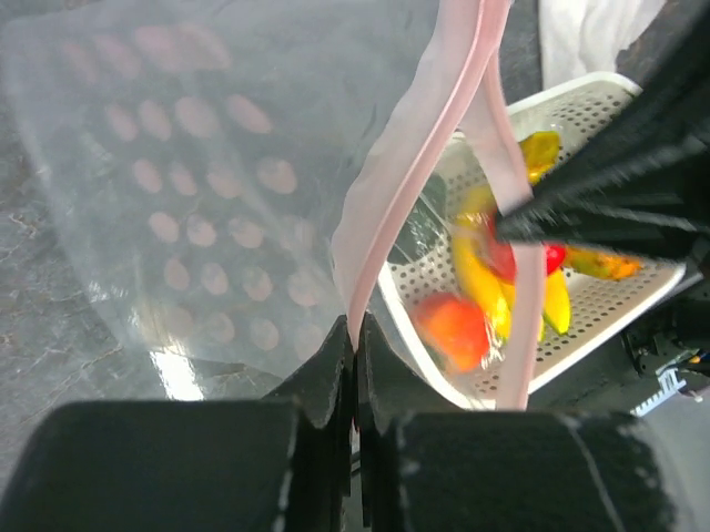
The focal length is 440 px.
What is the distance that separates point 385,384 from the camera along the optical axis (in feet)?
0.29

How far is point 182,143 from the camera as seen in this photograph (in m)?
0.38

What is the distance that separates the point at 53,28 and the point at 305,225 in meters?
0.26

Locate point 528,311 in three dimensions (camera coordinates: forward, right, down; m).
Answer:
(0.222, 0.086, 0.023)

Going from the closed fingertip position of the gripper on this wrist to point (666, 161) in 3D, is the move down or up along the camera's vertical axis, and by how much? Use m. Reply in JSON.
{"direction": "up", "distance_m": 0.056}

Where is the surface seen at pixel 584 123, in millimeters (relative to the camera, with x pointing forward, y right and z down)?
(462, 239, -155)

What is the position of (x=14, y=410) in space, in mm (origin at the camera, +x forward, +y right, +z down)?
(343, -277, 114)

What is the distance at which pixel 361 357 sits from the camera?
10.6 cm

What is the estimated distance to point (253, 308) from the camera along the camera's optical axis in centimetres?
39.8

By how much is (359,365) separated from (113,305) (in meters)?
0.34

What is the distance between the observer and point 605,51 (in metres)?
0.51

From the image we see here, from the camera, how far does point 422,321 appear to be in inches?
15.46

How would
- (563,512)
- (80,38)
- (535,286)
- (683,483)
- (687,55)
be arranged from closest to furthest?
(563,512), (687,55), (535,286), (80,38), (683,483)

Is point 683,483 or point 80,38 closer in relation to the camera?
point 80,38

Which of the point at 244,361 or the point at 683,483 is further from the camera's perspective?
the point at 683,483

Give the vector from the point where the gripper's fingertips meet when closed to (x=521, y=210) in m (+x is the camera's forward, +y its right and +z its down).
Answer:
(0.037, 0.071, -0.043)

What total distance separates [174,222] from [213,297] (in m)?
0.07

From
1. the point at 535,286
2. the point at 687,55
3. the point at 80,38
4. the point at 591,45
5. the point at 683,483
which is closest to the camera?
the point at 687,55

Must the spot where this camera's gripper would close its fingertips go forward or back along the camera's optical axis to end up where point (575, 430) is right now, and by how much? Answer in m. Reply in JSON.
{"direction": "back", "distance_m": 0.117}

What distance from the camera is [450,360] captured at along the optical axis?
0.39 m

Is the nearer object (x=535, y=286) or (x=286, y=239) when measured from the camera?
(x=535, y=286)

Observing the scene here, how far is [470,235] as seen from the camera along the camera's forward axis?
0.43m

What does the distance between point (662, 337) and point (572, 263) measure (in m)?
0.22

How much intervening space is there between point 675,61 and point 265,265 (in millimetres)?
328

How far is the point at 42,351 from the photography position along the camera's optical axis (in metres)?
0.35

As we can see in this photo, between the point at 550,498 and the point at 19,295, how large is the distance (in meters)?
0.43

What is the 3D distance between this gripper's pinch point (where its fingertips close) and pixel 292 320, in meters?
0.27
